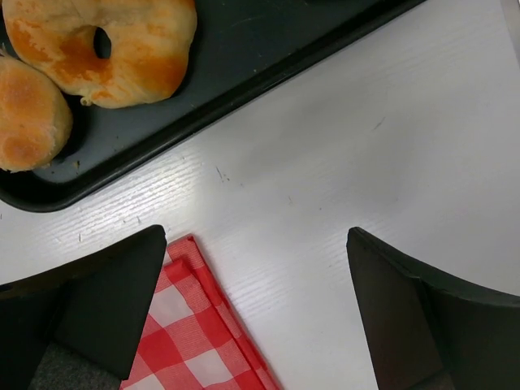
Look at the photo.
Operator: Which way is the bread at (150, 32) from the gripper, left or right?
Robot: To grasp the bread at (150, 32), the jaws have to slide left.
Operator: By how much should the gripper move forward to bring its tips level with the small round bun at (35, 111), in millimetres?
Robot: In the pointing direction, the distance still to close between the jaws and the small round bun at (35, 111) is 75 mm.
Operator: Tell me how much farther the gripper must advance to line up with the black tray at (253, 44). Measure in millimetres.
Robot: Along the tool axis, the black tray sits beyond the tool tip by 137 mm.
Operator: left/right distance from the fingertips to the small round bun at (35, 111)
Measure in millimetres.
Robot: The lateral offset of the small round bun at (35, 111) from the gripper fingertips is 132 mm to the left.
Operator: How far should I advance the hand so its fingertips are level with the bread at (150, 32), in millimetres?
Robot: In the gripper's forward direction, the gap from the tips to the bread at (150, 32) measures 107 mm.
